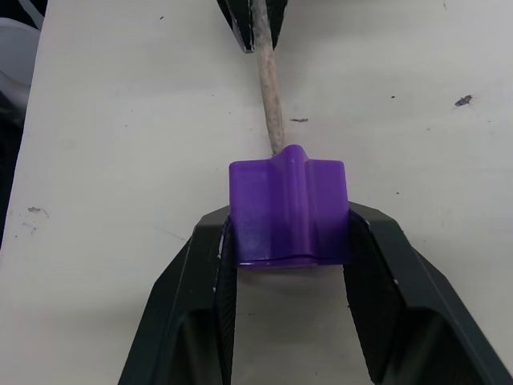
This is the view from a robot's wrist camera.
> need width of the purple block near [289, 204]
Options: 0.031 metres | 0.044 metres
0.031 metres
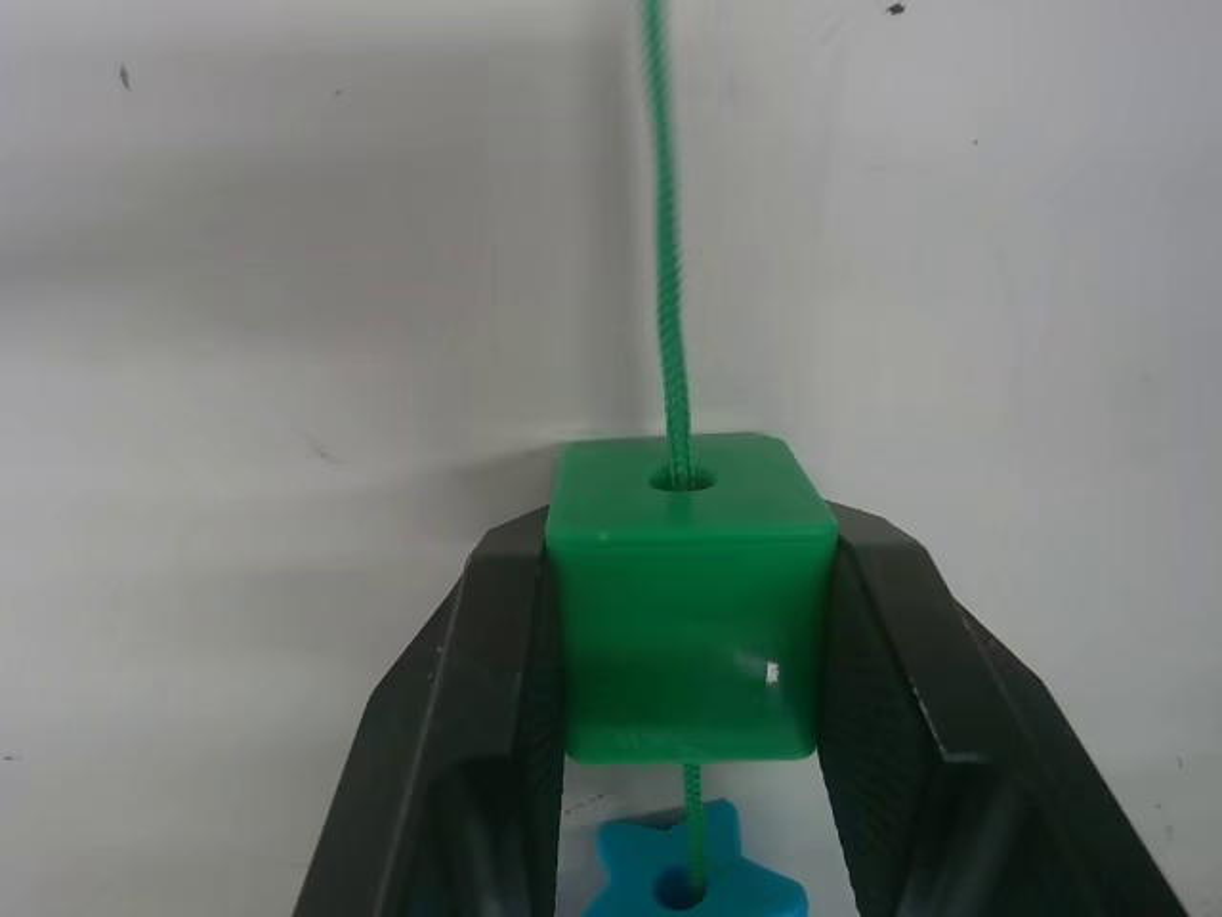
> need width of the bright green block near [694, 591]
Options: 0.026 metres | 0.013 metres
0.026 metres
